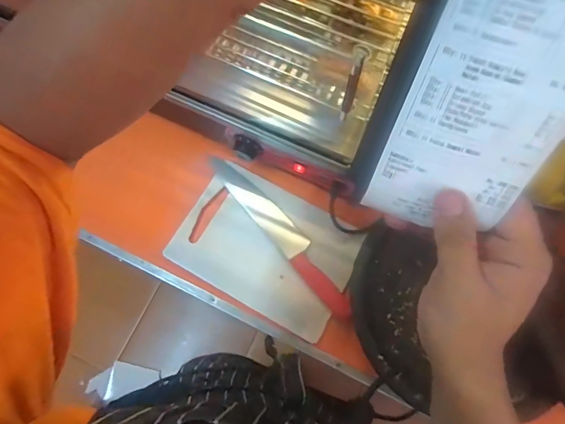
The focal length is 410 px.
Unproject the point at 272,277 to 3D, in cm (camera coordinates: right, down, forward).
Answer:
(-1.7, 11.0, 68.1)

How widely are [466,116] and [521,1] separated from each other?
5.2cm

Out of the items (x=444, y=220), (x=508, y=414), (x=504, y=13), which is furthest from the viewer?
(x=508, y=414)

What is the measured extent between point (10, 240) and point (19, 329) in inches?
2.00

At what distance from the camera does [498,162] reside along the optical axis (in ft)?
0.709

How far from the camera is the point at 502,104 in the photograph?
19.5 cm

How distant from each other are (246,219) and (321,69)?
0.916ft

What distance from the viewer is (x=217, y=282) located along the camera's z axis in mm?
687

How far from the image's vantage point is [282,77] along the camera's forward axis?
66.6 cm

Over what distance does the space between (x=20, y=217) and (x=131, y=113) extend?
0.087m

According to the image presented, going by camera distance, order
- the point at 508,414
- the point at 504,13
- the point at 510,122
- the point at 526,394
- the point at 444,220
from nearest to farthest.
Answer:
the point at 504,13, the point at 510,122, the point at 444,220, the point at 508,414, the point at 526,394

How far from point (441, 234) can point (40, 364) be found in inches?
9.87

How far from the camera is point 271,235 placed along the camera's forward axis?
70.4cm

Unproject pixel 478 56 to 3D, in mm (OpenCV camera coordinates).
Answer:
(90, -71, 187)

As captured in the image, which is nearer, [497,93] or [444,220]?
[497,93]

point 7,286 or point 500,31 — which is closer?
point 500,31

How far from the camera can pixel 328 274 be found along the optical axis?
2.218 feet

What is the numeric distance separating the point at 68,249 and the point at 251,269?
1.473 ft

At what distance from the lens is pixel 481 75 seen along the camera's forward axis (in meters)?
0.190

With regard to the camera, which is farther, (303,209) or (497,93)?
(303,209)

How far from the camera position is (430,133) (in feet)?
0.695

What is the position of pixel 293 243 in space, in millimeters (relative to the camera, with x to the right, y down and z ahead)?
(19, 54, 695)

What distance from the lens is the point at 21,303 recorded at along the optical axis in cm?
22.0
